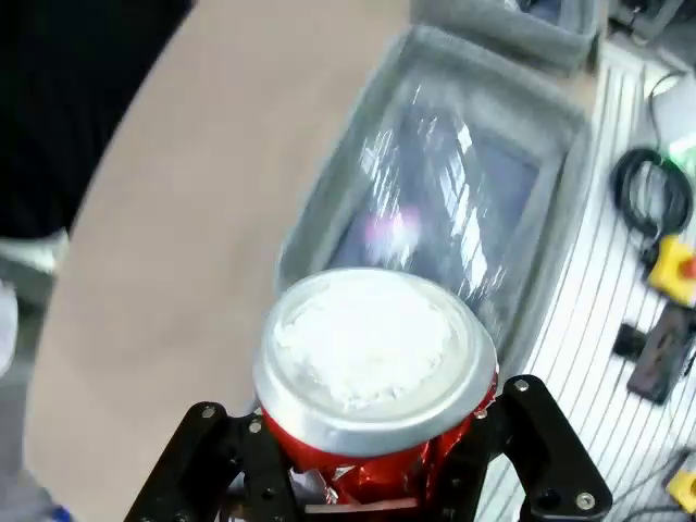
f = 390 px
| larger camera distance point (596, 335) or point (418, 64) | point (596, 335) |
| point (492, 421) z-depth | 0.104 meters |
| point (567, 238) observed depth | 0.316 meters |
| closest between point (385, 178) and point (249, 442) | point (249, 442) |
